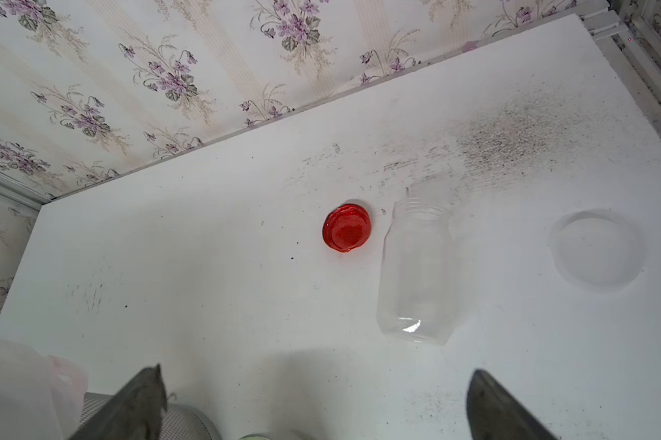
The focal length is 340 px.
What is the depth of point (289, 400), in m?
0.390
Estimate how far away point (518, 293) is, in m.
0.345
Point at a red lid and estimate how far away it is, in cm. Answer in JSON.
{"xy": [346, 230], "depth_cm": 45.3}
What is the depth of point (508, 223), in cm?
37.9
